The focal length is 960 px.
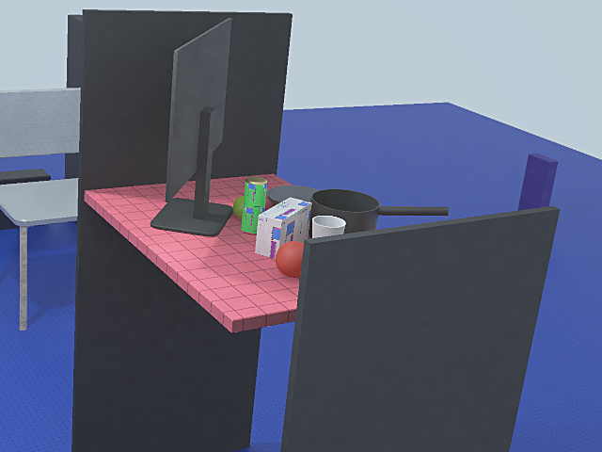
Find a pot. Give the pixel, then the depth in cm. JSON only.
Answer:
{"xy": [361, 204], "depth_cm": 241.7}

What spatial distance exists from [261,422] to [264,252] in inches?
48.94

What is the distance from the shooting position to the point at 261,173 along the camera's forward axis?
278.1cm

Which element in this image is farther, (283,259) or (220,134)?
(220,134)

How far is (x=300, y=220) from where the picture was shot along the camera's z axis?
2261 millimetres

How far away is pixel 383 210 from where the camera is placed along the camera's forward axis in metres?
2.315

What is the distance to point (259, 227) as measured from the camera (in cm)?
218.8

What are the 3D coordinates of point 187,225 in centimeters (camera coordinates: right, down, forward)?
(-27.3, -0.1, 230.8)

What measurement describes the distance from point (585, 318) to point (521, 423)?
109.7 cm

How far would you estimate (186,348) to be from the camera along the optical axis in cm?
285.6

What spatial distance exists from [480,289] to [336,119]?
5700mm

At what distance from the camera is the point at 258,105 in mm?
2695

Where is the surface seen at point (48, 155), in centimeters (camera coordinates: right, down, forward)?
(-153.9, -42.7, 583.6)

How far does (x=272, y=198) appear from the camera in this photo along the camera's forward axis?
99.47 inches

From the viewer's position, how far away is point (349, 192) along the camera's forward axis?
2421 mm

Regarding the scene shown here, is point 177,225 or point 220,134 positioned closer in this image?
point 177,225

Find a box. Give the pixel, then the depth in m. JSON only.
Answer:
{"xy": [282, 226], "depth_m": 2.170}

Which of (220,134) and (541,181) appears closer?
(220,134)

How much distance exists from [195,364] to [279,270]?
907 millimetres
